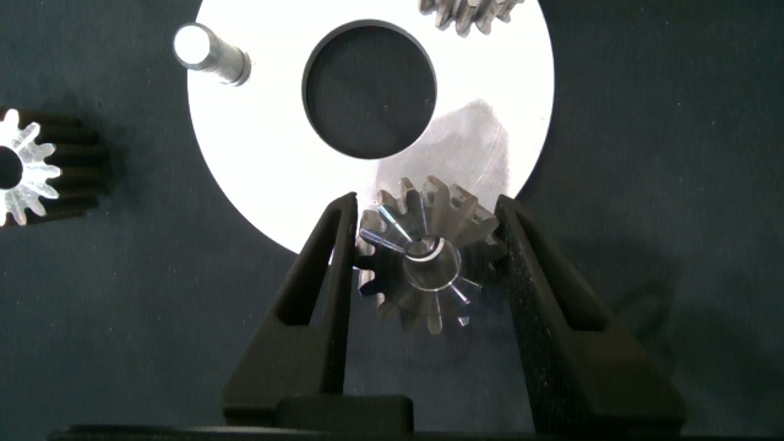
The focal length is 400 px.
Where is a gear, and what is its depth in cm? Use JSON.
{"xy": [429, 245], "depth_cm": 11.0}
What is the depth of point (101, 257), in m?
0.165
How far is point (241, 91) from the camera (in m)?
0.147
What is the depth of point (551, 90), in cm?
14.6
